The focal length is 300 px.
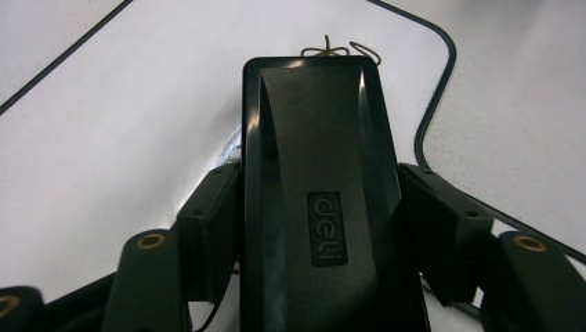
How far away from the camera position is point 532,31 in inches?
6.52

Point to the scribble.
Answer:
(332,50)

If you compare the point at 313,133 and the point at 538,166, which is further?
the point at 538,166

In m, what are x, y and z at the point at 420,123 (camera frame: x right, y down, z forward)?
(0.057, -0.019, 0.135)

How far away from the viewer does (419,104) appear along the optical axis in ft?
0.46

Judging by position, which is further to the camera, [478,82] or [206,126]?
[478,82]

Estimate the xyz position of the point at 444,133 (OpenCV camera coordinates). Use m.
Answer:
(0.069, -0.015, 0.137)

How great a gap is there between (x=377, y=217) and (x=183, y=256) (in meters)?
0.05

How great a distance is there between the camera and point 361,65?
0.10 metres

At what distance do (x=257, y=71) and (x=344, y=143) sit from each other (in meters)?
0.04

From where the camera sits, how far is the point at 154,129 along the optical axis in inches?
5.06

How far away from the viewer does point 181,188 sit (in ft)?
0.39

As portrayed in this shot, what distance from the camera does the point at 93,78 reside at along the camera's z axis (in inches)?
5.40

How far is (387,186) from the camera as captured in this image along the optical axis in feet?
0.27

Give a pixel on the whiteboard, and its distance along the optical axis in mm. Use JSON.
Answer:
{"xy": [138, 125], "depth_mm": 129}

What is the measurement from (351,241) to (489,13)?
0.17m

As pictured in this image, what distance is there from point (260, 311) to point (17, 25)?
18.7cm

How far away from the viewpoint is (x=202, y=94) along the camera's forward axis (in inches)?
5.36

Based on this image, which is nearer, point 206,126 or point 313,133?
point 313,133
